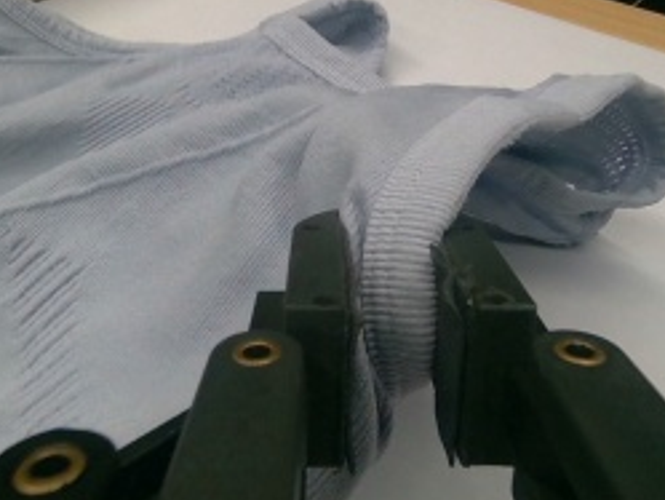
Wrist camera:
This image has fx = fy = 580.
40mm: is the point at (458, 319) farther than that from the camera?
yes
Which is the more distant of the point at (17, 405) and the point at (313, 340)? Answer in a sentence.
The point at (17, 405) is the more distant one.
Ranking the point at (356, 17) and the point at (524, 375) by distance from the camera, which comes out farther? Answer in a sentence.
I think the point at (356, 17).
